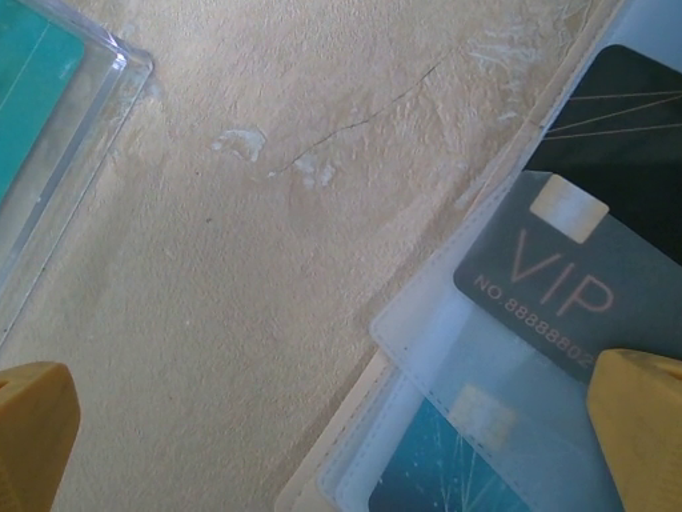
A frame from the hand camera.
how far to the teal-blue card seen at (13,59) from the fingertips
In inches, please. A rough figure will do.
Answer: 5 inches
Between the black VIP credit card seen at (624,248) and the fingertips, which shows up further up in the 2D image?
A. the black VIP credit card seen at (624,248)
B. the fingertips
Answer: A
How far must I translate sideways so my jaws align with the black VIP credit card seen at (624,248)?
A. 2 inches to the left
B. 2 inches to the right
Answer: B
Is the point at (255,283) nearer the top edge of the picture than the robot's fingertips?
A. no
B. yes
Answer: B
